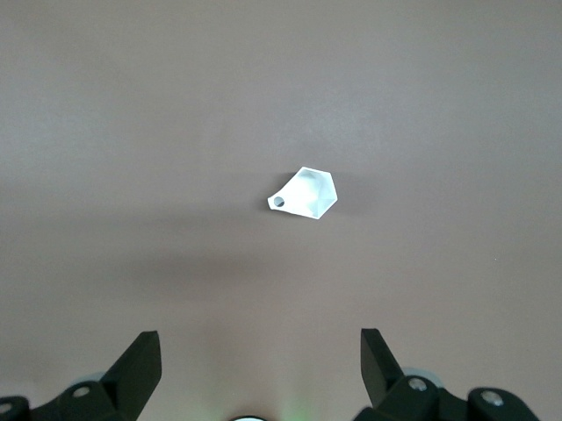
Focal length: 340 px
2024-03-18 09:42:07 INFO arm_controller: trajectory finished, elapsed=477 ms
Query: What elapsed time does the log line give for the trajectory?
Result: The log line gives an elapsed time of 477 ms.
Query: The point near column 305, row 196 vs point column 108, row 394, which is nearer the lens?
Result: Point column 108, row 394, by the look of it.
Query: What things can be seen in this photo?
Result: A shiny angular piece with a hole, black gripper fingers, a grey surface, and part of a round object at the bottom edge
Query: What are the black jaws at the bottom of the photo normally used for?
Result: Gripping and picking up objects
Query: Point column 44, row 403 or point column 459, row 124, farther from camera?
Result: Looks like point column 44, row 403.
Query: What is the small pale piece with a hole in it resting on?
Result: It is resting on a plain grey surface.
